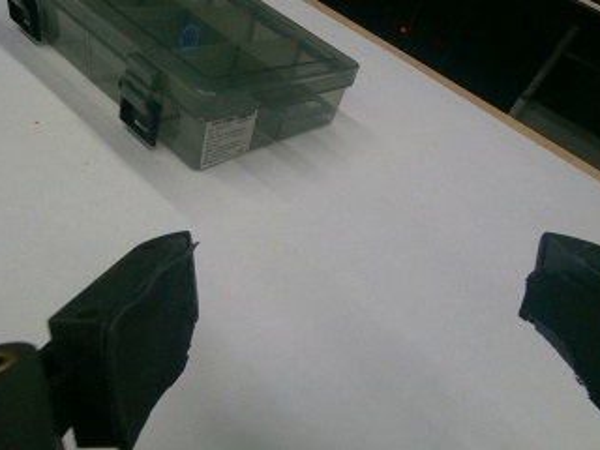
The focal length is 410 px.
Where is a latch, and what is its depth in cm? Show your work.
Position in the image: (141, 83)
Edges: (140, 57), (140, 137)
Size in the image = 137 - 57 = 80 px
Real size ≈ 4.0 cm
Depth = focal length × real size / size in the image = 410 × 4.0 / 80 = 20.5 cm
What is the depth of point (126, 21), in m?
0.212
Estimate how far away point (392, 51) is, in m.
0.550
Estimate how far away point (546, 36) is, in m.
1.472
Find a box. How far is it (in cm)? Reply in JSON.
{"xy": [222, 79], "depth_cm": 19.9}
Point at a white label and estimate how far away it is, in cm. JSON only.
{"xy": [229, 130], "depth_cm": 21.2}
